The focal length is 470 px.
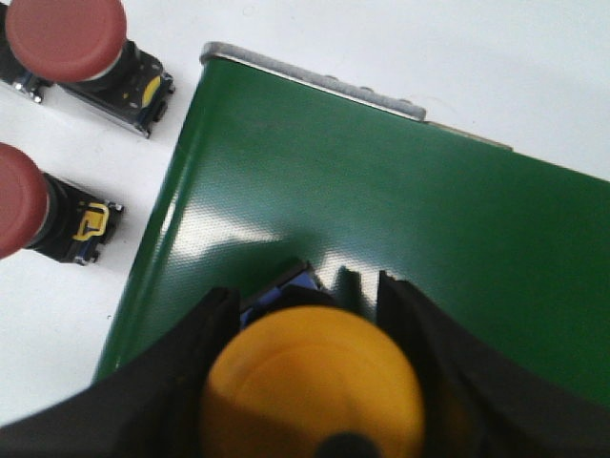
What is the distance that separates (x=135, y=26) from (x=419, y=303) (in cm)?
20.0

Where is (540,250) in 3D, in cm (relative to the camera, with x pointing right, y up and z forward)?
(7.9, -1.4, 15.8)

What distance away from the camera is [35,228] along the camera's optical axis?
148 millimetres

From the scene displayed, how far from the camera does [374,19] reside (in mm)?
241

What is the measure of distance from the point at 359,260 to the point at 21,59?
0.129 metres

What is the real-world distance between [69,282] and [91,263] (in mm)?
13

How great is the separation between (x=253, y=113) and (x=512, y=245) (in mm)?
98

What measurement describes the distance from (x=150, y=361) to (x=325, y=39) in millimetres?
195

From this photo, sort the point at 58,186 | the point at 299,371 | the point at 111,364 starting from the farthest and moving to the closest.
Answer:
the point at 58,186 → the point at 111,364 → the point at 299,371

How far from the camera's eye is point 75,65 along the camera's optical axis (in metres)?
0.153

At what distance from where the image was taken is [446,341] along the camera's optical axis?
91 millimetres

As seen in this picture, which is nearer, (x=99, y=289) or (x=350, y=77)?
(x=99, y=289)

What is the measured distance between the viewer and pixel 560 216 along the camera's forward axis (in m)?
0.160

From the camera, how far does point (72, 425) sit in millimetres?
63

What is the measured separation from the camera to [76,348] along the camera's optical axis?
21.2 centimetres

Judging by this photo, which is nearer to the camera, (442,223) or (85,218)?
(442,223)

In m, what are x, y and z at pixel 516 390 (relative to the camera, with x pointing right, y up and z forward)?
(0.032, -0.028, 0.073)

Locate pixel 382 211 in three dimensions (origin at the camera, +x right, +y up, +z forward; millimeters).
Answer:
(26, -1, 157)

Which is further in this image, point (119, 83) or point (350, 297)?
point (119, 83)

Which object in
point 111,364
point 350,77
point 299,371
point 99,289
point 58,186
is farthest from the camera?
point 350,77

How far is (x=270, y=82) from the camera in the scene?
0.159 m

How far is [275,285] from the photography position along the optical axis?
13.4 centimetres

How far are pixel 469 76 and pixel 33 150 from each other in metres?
0.216
